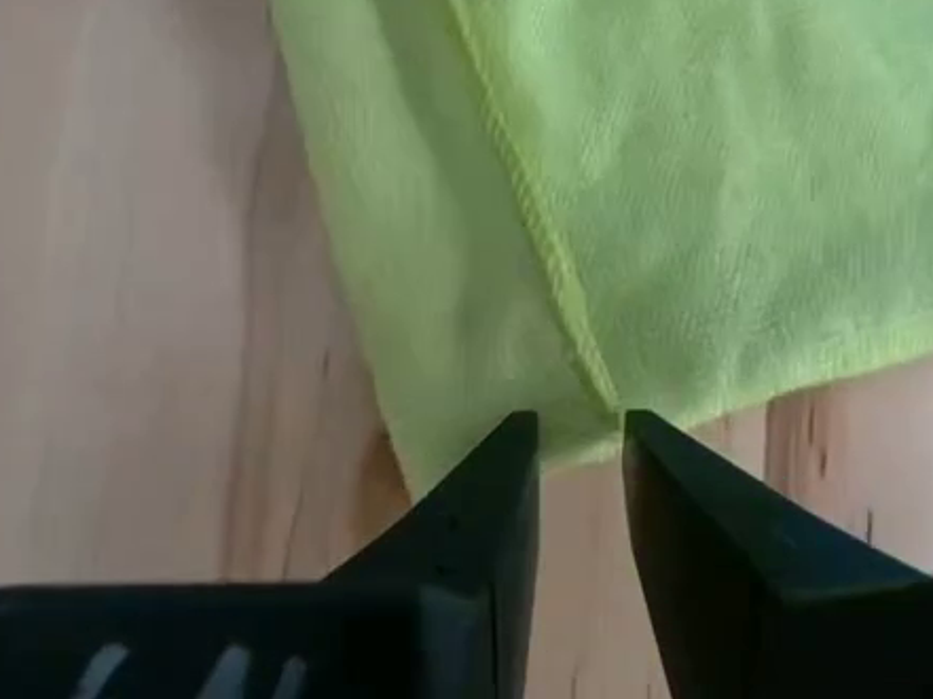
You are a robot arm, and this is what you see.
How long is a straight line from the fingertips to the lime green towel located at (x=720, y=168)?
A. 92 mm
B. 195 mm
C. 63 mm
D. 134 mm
C

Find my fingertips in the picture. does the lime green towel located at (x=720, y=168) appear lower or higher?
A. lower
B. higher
B

